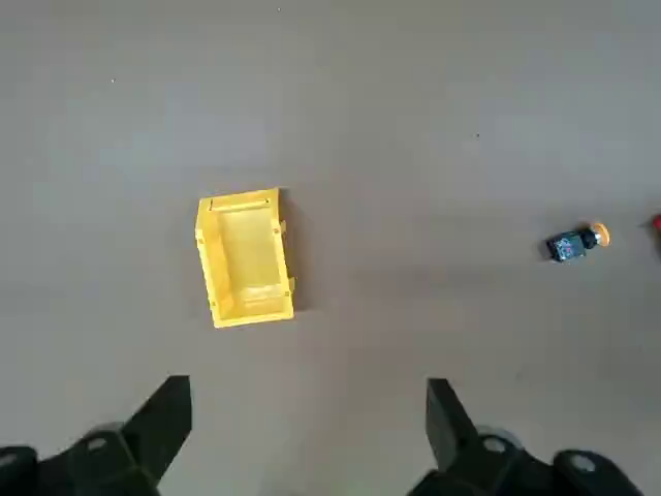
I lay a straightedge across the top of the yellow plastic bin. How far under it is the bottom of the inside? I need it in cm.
7
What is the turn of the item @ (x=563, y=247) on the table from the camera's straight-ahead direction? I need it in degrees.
73
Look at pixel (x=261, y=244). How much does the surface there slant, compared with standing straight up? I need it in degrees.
89
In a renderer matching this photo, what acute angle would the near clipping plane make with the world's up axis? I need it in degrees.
80
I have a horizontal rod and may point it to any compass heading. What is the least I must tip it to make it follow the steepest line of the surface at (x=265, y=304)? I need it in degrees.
81
